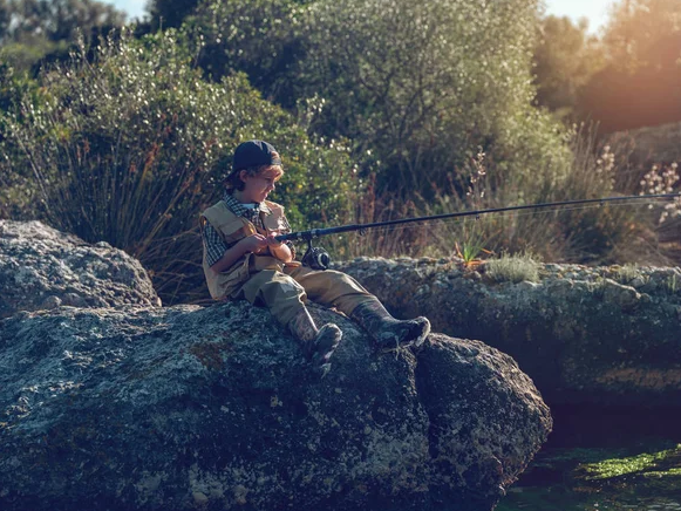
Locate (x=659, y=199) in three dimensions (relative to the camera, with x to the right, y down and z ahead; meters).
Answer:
(4.76, -0.83, 14.34)

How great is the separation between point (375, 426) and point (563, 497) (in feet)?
6.05

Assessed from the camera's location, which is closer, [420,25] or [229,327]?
[229,327]

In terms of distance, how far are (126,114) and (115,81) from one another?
113 cm

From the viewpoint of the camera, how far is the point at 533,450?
17.2 ft

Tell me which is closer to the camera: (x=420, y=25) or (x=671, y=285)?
(x=671, y=285)

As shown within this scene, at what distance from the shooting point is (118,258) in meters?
6.90

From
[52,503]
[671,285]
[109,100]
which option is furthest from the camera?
[109,100]

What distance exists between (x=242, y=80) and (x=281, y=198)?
262 cm

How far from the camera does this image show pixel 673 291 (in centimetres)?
846

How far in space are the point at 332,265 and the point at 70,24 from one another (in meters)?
34.1

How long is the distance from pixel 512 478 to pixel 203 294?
4667 millimetres

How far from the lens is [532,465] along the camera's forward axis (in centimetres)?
668

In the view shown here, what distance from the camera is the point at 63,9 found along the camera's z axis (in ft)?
137

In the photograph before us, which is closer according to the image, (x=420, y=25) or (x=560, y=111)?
(x=420, y=25)

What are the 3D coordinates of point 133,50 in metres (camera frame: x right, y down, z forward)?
(-2.58, -2.55, 11.99)

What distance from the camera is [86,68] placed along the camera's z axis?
11.4m

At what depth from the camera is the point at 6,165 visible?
1117cm

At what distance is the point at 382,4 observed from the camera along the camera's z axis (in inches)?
601

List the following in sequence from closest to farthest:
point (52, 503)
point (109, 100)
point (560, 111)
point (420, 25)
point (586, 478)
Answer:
point (52, 503) → point (586, 478) → point (109, 100) → point (420, 25) → point (560, 111)

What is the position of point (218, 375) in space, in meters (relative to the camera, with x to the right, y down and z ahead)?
(-0.60, 0.59, 4.71)

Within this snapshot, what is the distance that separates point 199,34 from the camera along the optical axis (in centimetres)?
1611

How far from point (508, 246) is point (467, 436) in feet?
21.2
